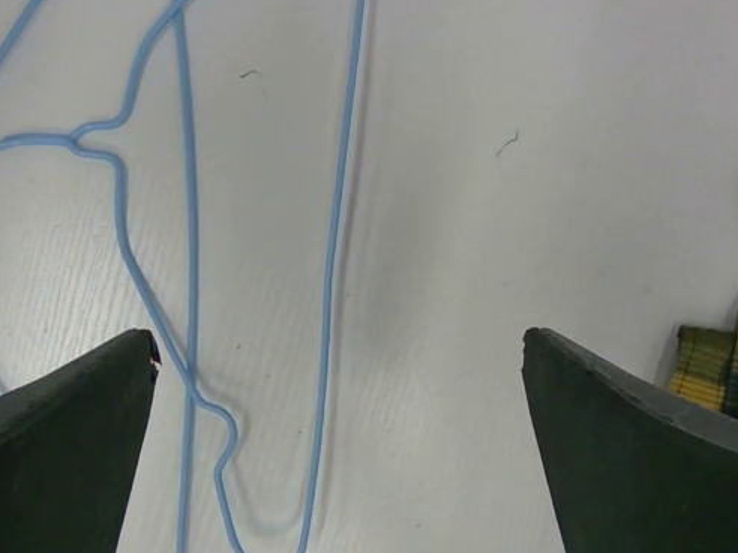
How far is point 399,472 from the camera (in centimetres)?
33.0

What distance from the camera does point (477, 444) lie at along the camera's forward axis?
1.096 feet

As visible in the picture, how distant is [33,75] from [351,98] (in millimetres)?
157

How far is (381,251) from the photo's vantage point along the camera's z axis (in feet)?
1.077

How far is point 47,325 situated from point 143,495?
3.79 inches

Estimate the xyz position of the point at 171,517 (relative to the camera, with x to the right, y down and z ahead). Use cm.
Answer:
(-9.8, 12.0, 31.9)

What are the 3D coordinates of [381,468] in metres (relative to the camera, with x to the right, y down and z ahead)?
(0.006, 0.097, 0.329)

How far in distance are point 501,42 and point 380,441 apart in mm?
213

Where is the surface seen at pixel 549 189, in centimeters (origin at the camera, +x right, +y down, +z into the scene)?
(9.3, -4.5, 33.7)

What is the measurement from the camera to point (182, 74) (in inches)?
12.49

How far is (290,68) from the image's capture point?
12.72 inches

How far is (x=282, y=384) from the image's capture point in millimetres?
325

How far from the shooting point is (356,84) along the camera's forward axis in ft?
1.071

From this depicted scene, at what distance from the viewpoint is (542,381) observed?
0.453 feet

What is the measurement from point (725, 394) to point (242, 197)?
0.857 feet

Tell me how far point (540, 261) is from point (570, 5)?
134 mm

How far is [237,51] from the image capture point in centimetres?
32.0

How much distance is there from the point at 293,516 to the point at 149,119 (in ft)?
0.692
